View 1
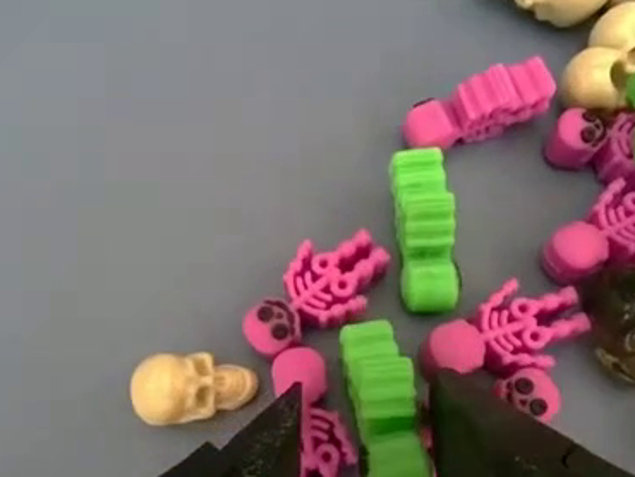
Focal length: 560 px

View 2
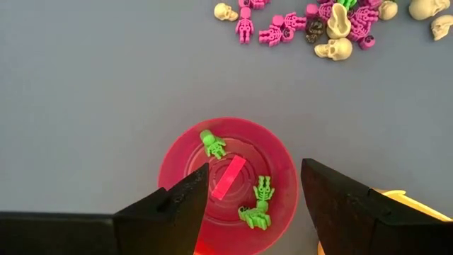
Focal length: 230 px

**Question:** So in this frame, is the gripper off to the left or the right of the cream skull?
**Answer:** Left

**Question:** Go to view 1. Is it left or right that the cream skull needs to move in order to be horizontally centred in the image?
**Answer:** Right

